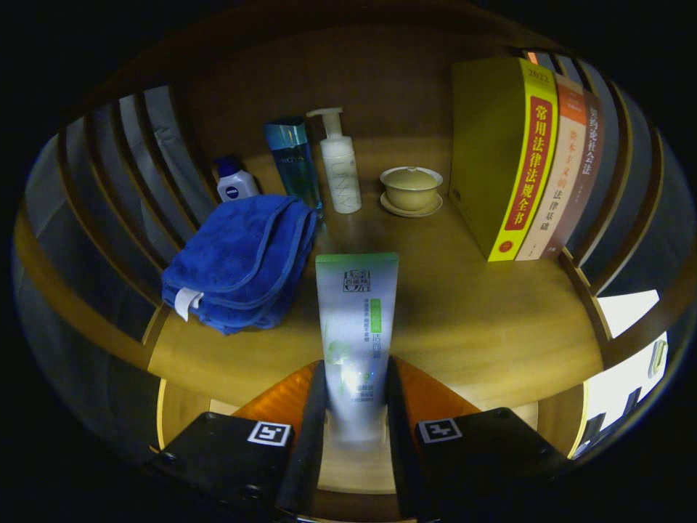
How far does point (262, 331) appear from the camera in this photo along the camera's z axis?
22.0 cm

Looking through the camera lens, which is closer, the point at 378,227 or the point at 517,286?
the point at 517,286

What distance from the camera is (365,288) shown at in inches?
4.25

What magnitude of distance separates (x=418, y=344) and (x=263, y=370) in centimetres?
14.3

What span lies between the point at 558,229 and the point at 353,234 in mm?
265

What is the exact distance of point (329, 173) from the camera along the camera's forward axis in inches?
12.18

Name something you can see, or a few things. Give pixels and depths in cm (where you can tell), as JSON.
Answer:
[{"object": "desk", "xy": [481, 319], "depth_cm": 19.2}, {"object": "folded blue towel", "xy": [241, 262], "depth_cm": 20.6}, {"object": "green band", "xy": [357, 258]}, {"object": "saucer", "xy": [422, 213], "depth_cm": 31.5}, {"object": "teal bottle", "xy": [292, 163], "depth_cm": 28.4}, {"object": "white pump bottle", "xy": [338, 163], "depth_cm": 29.5}]

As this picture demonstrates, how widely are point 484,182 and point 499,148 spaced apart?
0.058 m

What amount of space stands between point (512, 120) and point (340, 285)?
210 millimetres

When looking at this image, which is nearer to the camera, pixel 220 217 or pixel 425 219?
pixel 220 217

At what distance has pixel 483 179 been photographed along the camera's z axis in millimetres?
224

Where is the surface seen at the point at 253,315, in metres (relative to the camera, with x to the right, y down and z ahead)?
(-0.084, 0.054, 0.193)

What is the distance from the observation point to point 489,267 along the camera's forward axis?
0.238 meters

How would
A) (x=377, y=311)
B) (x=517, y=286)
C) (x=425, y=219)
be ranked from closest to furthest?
(x=377, y=311) < (x=517, y=286) < (x=425, y=219)

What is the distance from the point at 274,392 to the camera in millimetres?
95

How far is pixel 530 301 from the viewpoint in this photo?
193mm

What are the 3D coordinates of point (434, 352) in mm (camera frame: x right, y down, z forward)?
(73, 88, 179)

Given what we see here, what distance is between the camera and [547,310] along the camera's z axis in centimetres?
17.9
